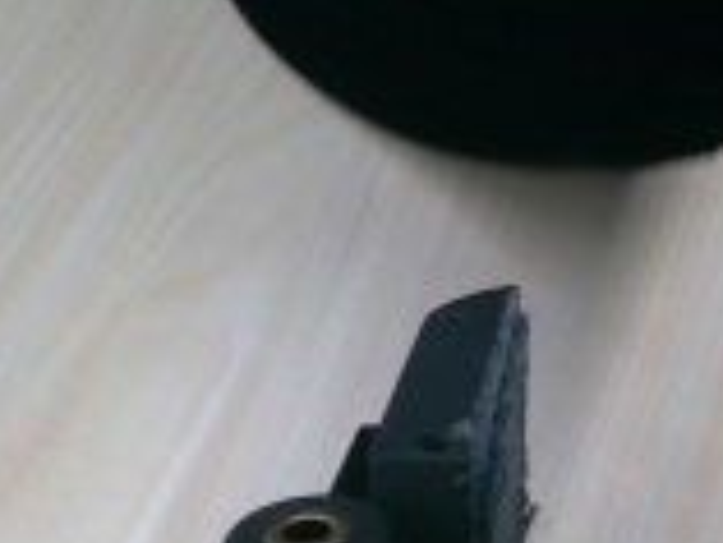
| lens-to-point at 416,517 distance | 3.0 inches. |
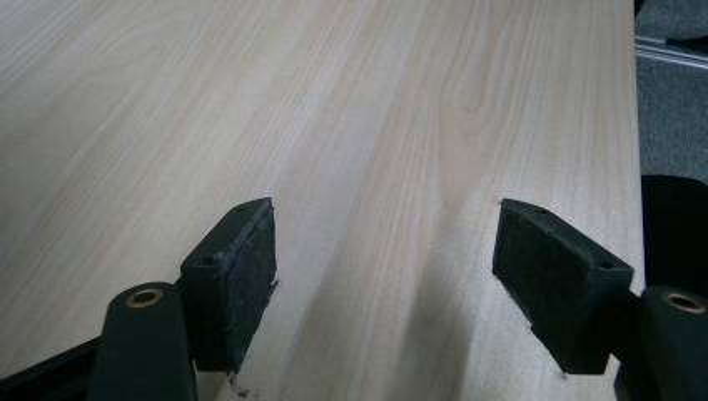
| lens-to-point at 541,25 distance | 7.5 inches. |
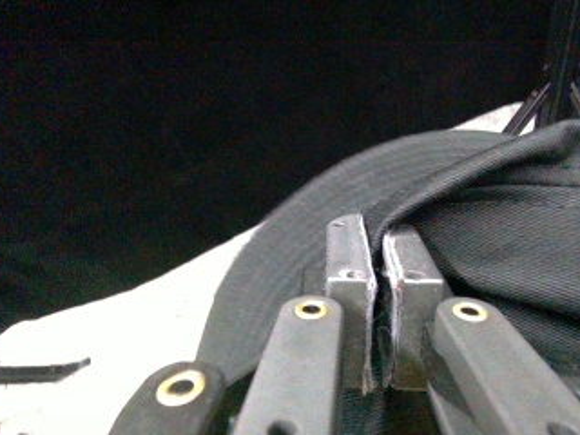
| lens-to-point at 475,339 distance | 2.3 inches. |
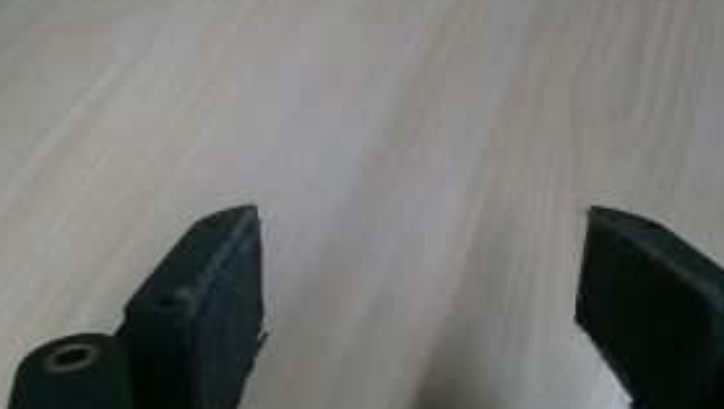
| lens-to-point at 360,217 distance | 6.2 inches. |
